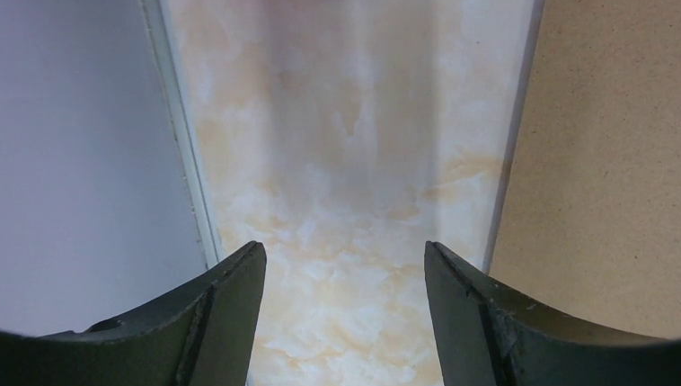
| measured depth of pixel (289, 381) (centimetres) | 23.4 |
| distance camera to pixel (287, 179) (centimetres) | 18.2 |
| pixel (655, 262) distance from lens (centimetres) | 13.6 |
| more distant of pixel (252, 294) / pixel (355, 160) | pixel (355, 160) |
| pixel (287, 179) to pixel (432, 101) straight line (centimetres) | 7.5 |
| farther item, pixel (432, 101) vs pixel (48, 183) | pixel (48, 183) |
